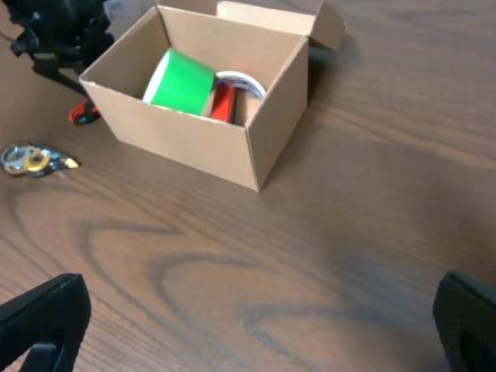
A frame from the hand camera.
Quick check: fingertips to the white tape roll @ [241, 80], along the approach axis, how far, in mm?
around 336 millimeters
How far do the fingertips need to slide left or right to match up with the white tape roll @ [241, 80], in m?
0.022 meters to the left
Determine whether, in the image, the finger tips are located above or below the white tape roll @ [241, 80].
below
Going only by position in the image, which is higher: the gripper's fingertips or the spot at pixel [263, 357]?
the gripper's fingertips
